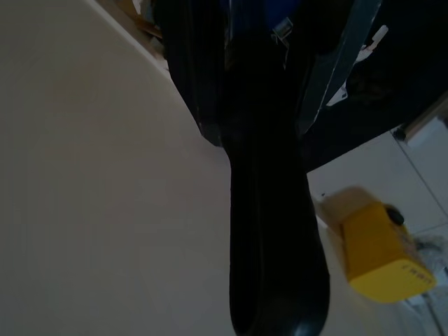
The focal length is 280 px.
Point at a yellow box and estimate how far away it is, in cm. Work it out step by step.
Position in the image: (386, 271)
Edge pixels: (347, 277), (412, 239)
Apparent span = √((412 − 347)² + (277 − 239)²) = 75 px
Actual span ≈ 23.0 cm
Depth = focal length × actual span / apparent span = 280 × 23.0 / 75 = 85.9 cm
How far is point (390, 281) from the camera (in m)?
0.82
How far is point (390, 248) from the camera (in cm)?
80.3
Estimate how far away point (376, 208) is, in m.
0.91
